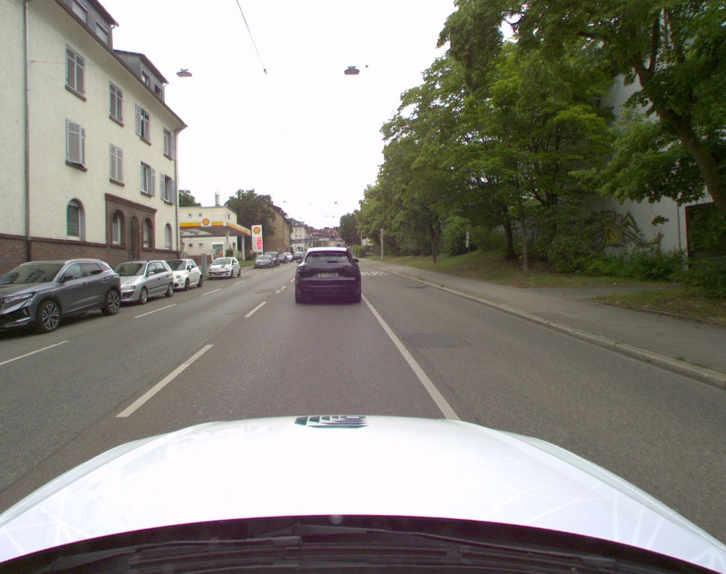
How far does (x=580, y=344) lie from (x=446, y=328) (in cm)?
233

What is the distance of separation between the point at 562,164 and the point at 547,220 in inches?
128

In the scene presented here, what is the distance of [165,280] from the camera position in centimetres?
1634

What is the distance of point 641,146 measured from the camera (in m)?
11.2

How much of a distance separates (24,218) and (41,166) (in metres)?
2.21

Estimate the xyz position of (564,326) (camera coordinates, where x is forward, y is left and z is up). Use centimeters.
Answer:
(829, -357, -68)

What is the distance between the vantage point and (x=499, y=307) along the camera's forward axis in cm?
1120

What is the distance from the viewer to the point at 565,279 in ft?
53.3

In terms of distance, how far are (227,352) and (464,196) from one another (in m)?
17.3

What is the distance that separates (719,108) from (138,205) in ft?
78.0

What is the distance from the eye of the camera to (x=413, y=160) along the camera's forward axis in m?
21.4

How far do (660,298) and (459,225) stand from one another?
24113 millimetres

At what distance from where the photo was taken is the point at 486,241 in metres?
29.8

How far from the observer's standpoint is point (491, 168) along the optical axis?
1640 centimetres

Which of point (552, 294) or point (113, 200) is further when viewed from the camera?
point (113, 200)

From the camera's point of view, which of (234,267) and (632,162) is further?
(234,267)

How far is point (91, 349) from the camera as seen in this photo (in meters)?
7.22

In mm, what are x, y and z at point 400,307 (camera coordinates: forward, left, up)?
(11840, -945, -512)

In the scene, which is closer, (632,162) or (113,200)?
(632,162)

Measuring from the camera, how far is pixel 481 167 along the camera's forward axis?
1900 cm

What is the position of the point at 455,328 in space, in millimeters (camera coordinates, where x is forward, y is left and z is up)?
(8689, -1742, -770)

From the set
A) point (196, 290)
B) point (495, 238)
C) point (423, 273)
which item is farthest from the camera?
point (495, 238)

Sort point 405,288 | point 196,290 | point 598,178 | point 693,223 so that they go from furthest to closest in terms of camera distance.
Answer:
point 196,290 > point 405,288 > point 598,178 > point 693,223
